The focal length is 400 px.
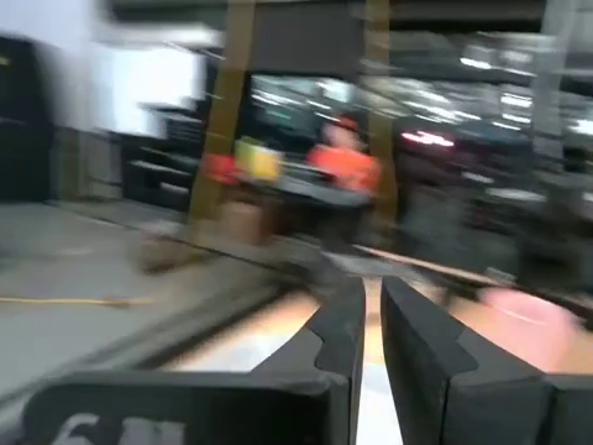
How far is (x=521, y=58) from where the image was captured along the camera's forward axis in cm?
277.5

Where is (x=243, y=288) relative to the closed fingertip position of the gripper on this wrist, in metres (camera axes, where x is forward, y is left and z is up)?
(2.523, 0.355, -0.408)

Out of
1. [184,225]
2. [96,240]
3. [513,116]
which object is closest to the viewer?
[513,116]

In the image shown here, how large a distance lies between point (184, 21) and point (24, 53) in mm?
1228

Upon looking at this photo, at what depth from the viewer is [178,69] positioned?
371.9 cm

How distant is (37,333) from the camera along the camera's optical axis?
194.7 centimetres

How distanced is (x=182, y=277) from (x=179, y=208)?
1243 millimetres

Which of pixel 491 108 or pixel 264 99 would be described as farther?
pixel 264 99

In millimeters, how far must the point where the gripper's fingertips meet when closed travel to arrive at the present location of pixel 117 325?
2232

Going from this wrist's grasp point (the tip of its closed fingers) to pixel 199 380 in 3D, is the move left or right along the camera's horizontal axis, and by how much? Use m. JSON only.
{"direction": "left", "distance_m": 0.029}

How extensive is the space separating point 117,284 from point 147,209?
154.2 centimetres

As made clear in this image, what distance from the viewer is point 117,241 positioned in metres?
3.293

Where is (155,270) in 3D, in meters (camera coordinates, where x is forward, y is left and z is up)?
(2.806, 0.953, -0.324)

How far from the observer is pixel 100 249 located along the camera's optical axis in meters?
3.060

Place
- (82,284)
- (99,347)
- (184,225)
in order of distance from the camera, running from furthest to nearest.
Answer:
(184,225)
(82,284)
(99,347)

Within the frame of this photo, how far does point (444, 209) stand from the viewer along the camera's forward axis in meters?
2.769

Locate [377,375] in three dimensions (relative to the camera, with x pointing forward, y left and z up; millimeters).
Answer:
(457, -95, -178)

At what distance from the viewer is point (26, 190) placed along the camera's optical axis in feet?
10.464

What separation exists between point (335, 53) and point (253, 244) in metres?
1.548

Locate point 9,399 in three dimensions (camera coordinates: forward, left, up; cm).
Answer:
(151.0, 102.2, -63.4)

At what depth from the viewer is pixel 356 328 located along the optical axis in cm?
7.3

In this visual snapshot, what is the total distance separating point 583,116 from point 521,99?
1.402 feet

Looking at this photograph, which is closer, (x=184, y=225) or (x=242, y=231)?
(x=242, y=231)

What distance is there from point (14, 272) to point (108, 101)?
76.12 inches

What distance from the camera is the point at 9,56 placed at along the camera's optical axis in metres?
2.979

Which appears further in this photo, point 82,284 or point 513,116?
point 513,116

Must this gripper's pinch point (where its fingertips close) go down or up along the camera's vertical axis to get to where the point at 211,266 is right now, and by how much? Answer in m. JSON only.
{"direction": "down", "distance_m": 0.297}
